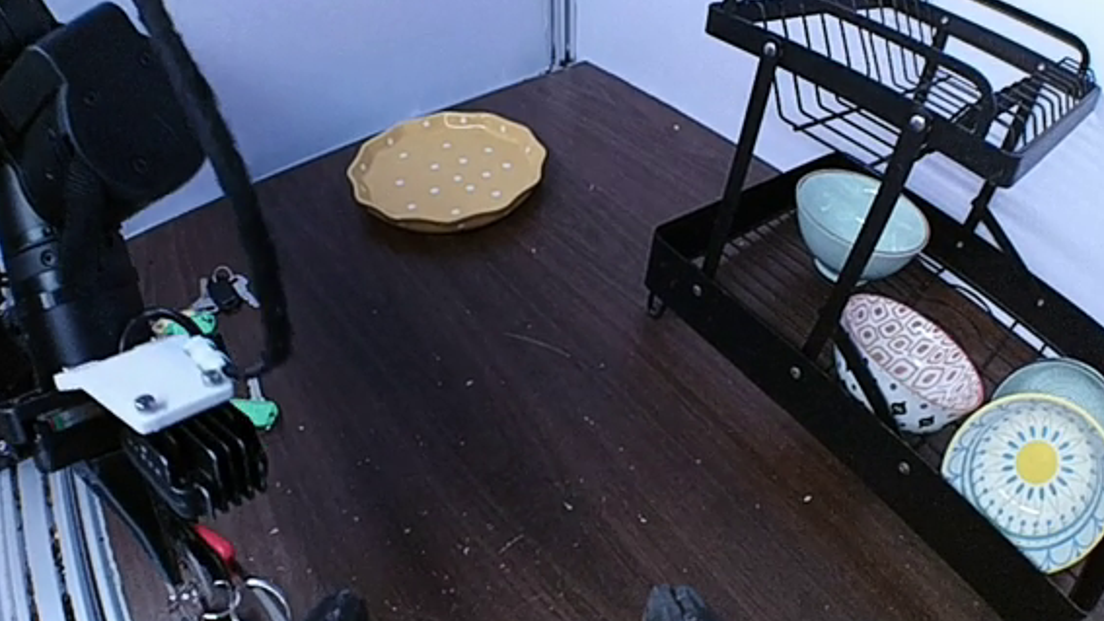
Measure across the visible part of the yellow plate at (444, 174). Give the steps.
True span ≈ 19.1 cm
Opposite edges: (352, 185), (543, 158)
Span in the image = √((543 − 352)² + (185 − 158)²) = 193 px
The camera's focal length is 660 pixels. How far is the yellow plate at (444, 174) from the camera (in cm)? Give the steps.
Distance from the camera = focal length × true span / span in the image = 660 × 19.1 / 193 = 65.3 cm
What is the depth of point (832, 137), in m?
0.596
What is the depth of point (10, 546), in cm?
36.5
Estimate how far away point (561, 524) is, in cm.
38.8
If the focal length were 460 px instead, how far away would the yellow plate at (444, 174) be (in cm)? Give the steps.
Distance from the camera = focal length × true span / span in the image = 460 × 19.1 / 193 = 45.5 cm
